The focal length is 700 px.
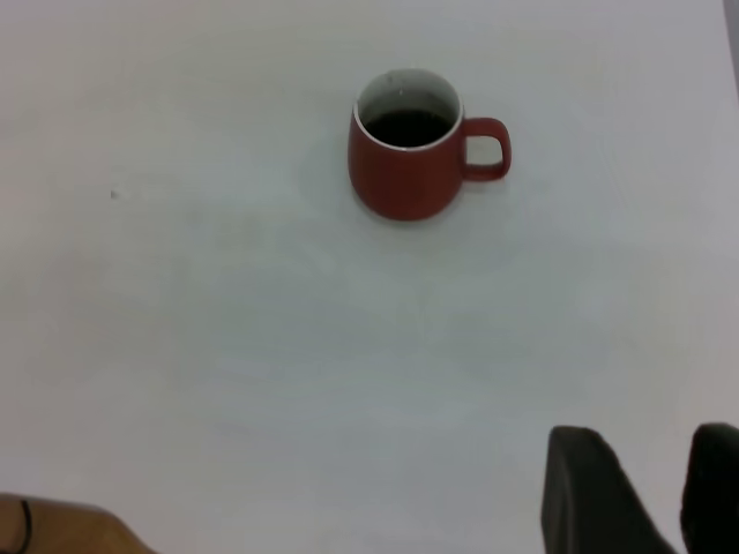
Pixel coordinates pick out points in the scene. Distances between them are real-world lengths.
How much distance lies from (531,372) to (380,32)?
1.206 feet

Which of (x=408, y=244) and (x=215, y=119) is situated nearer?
(x=408, y=244)

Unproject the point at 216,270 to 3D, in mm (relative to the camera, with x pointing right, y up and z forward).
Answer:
(-116, 10, 555)

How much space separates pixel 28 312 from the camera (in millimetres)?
538

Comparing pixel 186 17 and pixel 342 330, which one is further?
pixel 186 17

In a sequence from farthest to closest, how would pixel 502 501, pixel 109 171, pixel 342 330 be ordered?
pixel 109 171 → pixel 342 330 → pixel 502 501

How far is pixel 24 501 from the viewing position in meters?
0.466

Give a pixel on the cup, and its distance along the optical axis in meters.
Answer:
(403, 172), 0.514 meters

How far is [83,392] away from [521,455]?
31.1cm

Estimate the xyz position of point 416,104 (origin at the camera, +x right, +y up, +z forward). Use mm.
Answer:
(42, 141, 554)

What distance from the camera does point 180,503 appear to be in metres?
0.467

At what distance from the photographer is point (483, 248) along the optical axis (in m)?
0.564

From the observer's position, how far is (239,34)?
0.682 meters

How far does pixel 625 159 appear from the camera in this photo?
0.608 m

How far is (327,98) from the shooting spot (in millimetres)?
642

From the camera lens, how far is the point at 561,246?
1.854 ft

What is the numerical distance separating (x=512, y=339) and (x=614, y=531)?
442 mm

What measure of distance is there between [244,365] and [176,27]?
0.365 m
